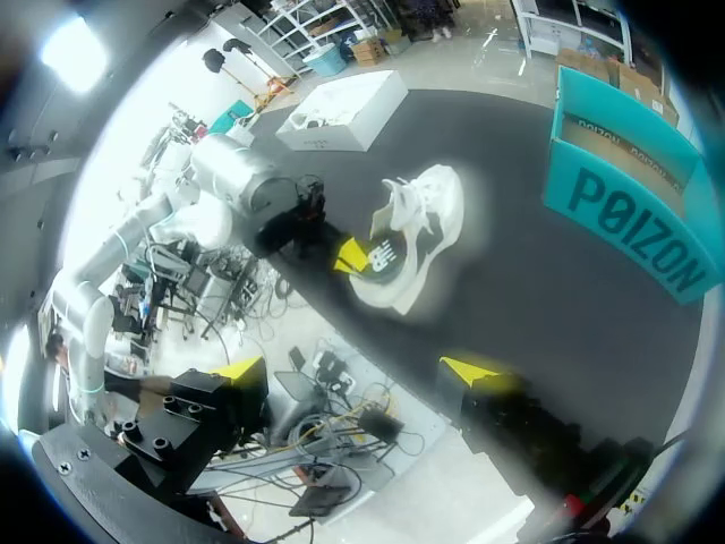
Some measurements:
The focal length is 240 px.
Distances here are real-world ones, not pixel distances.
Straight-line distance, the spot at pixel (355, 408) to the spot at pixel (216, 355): 65 in.
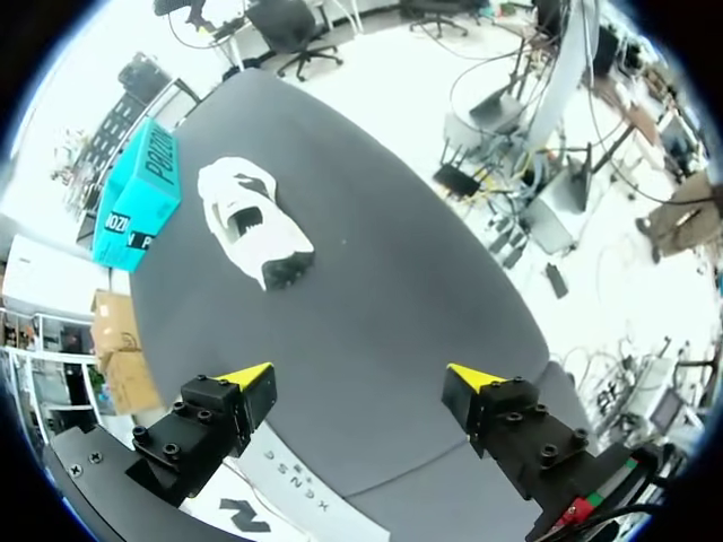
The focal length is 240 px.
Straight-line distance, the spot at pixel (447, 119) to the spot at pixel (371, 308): 40 in.
